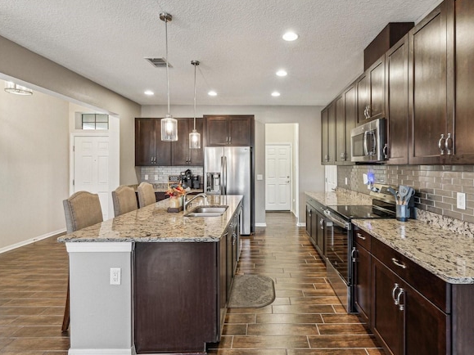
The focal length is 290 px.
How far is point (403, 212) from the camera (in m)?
2.527
